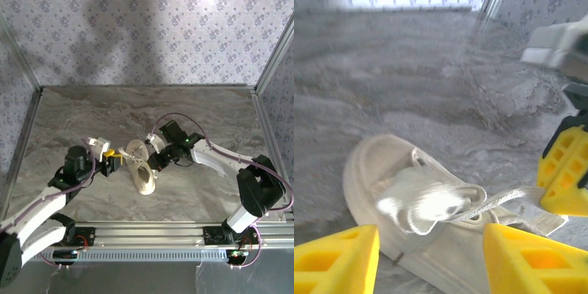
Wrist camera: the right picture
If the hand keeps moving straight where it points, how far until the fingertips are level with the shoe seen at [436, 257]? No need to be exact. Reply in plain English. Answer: Along the gripper's pointing direction, the shoe seen at [436, 257] lies ahead of the fingertips by 7 cm.
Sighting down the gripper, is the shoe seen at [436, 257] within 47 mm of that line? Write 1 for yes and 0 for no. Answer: 0
